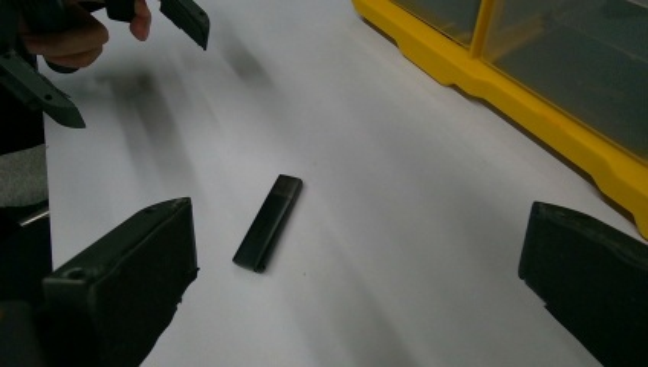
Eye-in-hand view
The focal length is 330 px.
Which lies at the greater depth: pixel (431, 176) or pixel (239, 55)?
pixel (239, 55)

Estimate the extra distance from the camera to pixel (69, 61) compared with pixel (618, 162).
By about 8.4 centimeters.

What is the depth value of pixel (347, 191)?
Maybe 20.4 centimeters.

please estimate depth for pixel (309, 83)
About 26.7 centimeters.

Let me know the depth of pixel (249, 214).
The camera is 20.5 centimeters from pixel (249, 214).

